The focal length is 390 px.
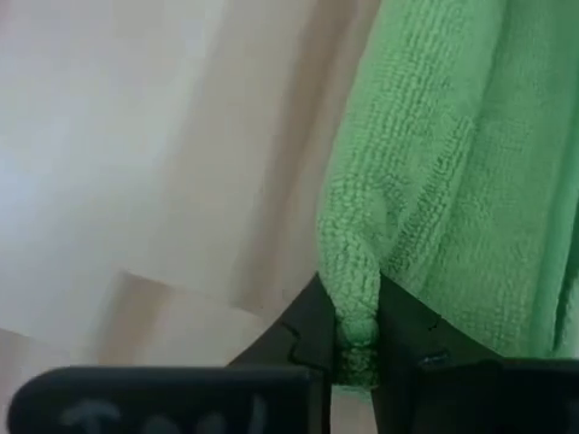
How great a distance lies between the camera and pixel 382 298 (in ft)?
0.282

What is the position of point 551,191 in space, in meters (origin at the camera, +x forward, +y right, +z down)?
(0.115, 0.079, -0.008)

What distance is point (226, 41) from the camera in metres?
0.141

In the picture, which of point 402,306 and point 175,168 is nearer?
point 402,306

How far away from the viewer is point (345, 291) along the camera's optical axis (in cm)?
8.5

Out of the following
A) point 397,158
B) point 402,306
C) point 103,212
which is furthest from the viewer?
point 103,212

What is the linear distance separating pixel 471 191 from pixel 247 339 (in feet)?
0.264

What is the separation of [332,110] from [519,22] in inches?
2.52

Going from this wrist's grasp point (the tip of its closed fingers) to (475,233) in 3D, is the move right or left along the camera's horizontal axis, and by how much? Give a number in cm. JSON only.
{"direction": "right", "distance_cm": 4.0}

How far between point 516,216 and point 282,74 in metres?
0.090

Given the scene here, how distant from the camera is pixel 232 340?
120 mm

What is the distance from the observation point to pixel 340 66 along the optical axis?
0.453ft

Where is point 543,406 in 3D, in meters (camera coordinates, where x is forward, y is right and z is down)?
(0.036, 0.024, 0.018)

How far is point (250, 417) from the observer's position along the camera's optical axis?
1.40 inches

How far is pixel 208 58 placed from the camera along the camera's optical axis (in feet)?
0.460

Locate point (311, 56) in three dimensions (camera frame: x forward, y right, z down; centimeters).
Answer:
(13.9, 0.8, -5.8)

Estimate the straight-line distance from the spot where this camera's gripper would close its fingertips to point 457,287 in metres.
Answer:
0.034

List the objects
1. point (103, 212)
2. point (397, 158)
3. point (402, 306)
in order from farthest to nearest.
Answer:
point (103, 212) → point (397, 158) → point (402, 306)

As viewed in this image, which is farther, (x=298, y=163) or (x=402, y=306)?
(x=298, y=163)

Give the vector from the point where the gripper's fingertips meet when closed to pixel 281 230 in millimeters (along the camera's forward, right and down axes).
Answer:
(18, -17, -14)

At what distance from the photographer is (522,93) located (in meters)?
0.118

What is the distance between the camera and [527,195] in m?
0.113

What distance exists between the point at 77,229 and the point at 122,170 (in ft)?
0.077

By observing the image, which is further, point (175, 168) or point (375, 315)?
point (175, 168)

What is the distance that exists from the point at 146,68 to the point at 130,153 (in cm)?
3.2

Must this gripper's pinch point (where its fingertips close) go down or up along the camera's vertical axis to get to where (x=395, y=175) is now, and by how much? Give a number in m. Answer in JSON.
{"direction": "up", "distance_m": 0.030}

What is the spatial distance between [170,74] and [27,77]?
4.9 cm
